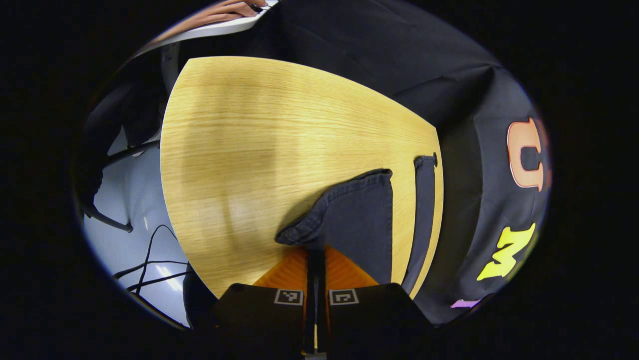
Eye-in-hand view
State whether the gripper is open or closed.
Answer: Closed, or nearly so
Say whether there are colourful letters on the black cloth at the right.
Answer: Yes, there are colourful letters on the black cloth.
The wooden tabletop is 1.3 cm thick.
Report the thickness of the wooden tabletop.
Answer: The wooden tabletop is 1.3 cm thick.
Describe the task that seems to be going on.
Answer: The gripper seems to be handling or folding a dark piece of fabric on a wooden table.
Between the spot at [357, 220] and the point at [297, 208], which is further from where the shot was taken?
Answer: the spot at [357, 220]
